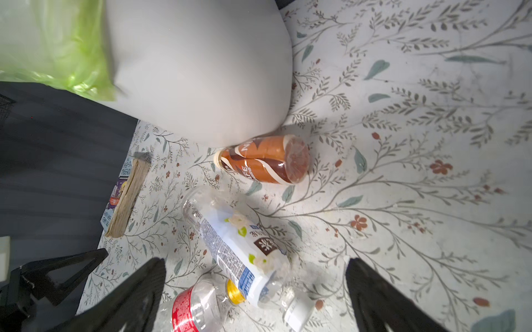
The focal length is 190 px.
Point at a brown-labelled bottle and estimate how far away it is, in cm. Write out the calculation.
Position in the image: (272, 159)
Edge pixels: (259, 137), (263, 181)
Size in the image = sqrt((263 - 259)^2 + (181 - 137)^2) = 44 px
Real size ≈ 5.5 cm
Distance = focal length * real size / size in the image = 190 * 5.5 / 44 = 23.8 cm
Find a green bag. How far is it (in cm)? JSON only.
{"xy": [52, 53], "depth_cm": 12.1}
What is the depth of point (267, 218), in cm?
26.8
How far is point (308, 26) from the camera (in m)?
0.330
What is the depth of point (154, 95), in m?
0.193
